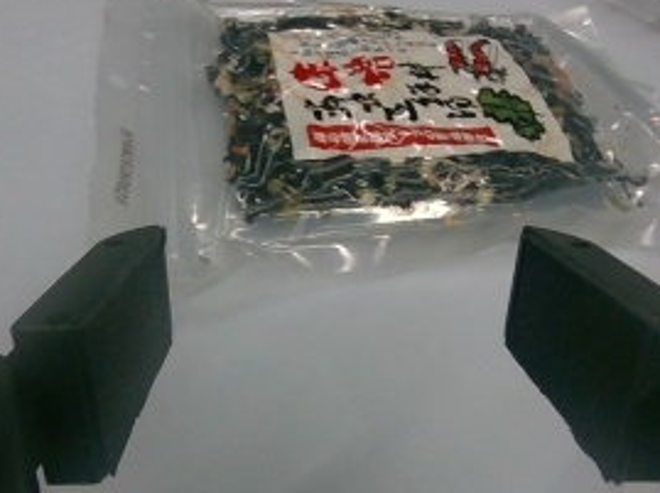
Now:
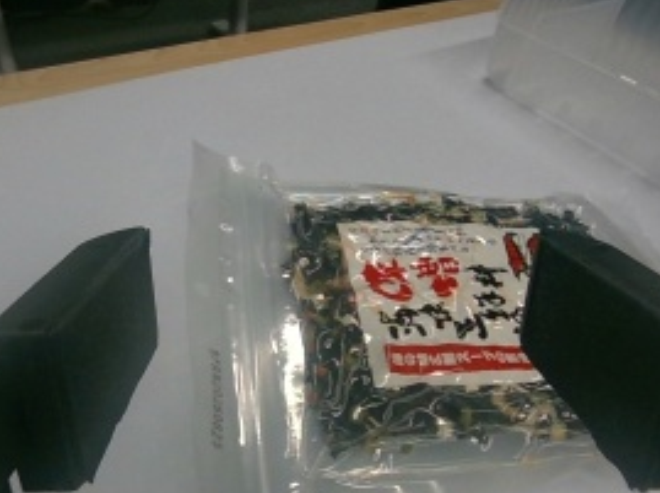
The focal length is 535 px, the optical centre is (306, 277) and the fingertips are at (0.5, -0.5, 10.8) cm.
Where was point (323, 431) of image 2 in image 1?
[238, 201]
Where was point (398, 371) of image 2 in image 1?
[320, 146]
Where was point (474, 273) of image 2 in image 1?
[409, 68]
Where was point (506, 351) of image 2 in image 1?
[437, 131]
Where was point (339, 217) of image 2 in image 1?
[271, 26]
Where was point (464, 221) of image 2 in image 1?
[405, 29]
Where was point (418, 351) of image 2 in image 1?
[342, 131]
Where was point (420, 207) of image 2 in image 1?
[359, 18]
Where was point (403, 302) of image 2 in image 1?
[331, 92]
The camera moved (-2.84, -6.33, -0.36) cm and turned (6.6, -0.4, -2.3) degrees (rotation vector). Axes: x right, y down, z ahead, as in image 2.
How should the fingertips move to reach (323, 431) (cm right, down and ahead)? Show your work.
In image 1: (238, 201)
Lens distortion: small
With the camera's turn undone = (238, 201) rotated by (-6.6, 0.4, 2.3) degrees = (244, 261)
Disparity in y = 261 - 431 = -170 px
Pixels from centre = 261 - 277 = -16 px
Depth = (focal length × move down - pixels from centre × move ahead) / disparity = (535 × (-6.33) - (-16) × (-0.36)) / (-170) = (-3386.55 - 5.76) / (-170) = -3392.31 / (-170) = 20.0 cm
Right of the camera = (x - centre x) × depth / focal length = (323 - 306) × 20.0 / 535 = 0.6 cm
Down from the camera = (y - centre y) × depth / focal length = (431 - 277) × 20.0 / 535 = 5.8 cm
Offset = (right, down, depth) - fingertips = (0.6, 5.8, 20.0) - (0.5, -0.5, 10.8) = (0.1, 6.3, 9.2) cm
Between the fingers? no
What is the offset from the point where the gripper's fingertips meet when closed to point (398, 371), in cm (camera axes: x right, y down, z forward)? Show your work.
In image 1: (320, 146)
Lens distortion: small
With the camera's turn undone = (320, 146) rotated by (-6.6, 0.4, 2.3) degrees = (327, 210)
Disparity in y = 210 - 371 = -161 px
Pixels from centre = 210 - 277 = -67 px
Depth = (focal length × move down - pixels from centre × move ahead) / disparity = (535 × (-6.33) - (-67) × (-0.36)) / (-161) = (-3386.55 - 24.12) / (-161) = -3410.67 / (-161) = 21.2 cm
Right of the camera = (x - centre x) × depth / focal length = (398 - 306) × 21.2 / 535 = 3.6 cm
Down from the camera = (y - centre y) × depth / focal length = (371 - 277) × 21.2 / 535 = 3.7 cm
Offset = (right, down, depth) - fingertips = (3.6, 3.7, 21.2) - (0.5, -0.5, 10.8) = (3.1, 4.2, 10.4) cm
Between the fingers? no
